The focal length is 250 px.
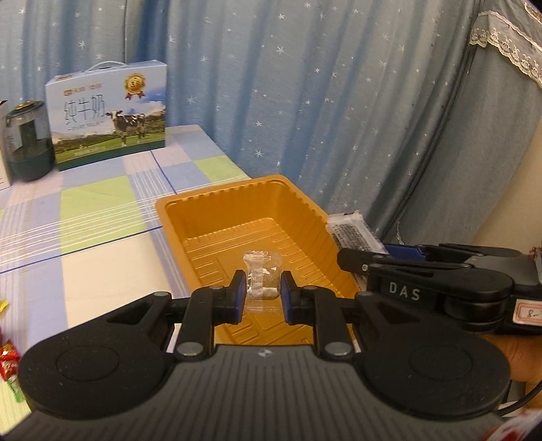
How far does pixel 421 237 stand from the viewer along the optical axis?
1002 mm

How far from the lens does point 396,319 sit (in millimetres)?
77

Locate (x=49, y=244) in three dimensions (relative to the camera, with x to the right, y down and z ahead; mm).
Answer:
(-336, 46, 288)

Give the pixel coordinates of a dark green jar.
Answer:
[27,142]

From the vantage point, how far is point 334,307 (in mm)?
84

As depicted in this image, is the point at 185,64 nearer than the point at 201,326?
No

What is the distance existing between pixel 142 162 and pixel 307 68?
1.971 ft

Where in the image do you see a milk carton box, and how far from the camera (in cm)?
(107, 114), 43.5 cm

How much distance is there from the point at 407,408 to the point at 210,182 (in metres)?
0.48

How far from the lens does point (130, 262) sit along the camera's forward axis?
0.31m

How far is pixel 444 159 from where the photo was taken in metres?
0.88

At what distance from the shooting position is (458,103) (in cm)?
77.8

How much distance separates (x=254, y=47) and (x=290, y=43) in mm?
114

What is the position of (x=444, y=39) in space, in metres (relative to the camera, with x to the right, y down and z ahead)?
(0.782, -0.759, 0.685)

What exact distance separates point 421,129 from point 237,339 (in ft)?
3.81

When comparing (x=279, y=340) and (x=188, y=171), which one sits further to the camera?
(x=188, y=171)

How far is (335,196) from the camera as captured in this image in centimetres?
113.5

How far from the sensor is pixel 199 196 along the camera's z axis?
345 millimetres

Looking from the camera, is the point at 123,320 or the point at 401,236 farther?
the point at 401,236

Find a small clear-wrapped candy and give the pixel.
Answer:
[260, 279]

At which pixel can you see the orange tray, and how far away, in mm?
[217, 208], 370 mm
